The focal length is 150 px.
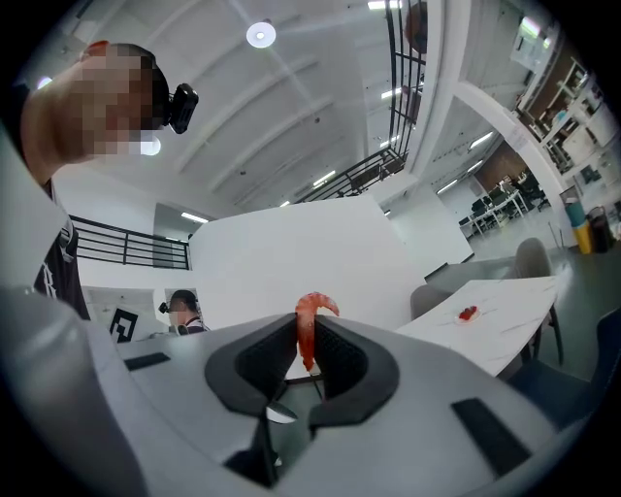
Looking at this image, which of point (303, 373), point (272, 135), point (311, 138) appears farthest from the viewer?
point (311, 138)

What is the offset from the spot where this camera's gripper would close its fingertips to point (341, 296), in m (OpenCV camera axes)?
(0.420, 0.600, 1.704)

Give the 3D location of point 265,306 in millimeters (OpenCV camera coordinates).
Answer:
(-687, 951, 2164)

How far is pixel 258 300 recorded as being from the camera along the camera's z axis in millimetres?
2226

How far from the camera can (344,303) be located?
1.78 meters

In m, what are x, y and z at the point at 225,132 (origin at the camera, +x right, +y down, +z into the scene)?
(-2.641, -3.598, 3.585)

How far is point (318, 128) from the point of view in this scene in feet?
15.09

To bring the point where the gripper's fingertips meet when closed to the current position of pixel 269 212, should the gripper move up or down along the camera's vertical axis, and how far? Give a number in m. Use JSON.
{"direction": "up", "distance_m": 0.631}

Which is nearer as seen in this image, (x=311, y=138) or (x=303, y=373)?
(x=303, y=373)

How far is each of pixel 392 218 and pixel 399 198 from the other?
2.460 ft

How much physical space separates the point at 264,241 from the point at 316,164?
17.429 ft

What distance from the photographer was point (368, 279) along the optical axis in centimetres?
172.1

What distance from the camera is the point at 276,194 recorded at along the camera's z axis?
6816 millimetres

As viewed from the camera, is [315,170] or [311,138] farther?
[315,170]

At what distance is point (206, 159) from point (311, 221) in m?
4.85

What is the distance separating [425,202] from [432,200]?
0.26 meters

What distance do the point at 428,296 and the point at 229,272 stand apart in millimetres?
2980

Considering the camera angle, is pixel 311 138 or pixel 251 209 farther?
pixel 251 209

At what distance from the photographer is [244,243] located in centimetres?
251.9

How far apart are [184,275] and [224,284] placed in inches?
54.77

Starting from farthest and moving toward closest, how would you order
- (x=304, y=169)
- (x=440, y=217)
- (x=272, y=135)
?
1. (x=304, y=169)
2. (x=272, y=135)
3. (x=440, y=217)

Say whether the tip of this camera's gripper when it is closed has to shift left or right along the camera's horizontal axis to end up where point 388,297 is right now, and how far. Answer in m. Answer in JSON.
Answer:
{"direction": "right", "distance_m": 0.976}

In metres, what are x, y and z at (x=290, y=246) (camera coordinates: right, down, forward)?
(-0.274, 0.002, 2.165)

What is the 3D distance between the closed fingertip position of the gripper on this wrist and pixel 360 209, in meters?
1.99

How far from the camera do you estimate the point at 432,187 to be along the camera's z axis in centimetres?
413.5

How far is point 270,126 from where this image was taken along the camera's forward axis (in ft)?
13.26

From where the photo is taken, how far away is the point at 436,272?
3.50m
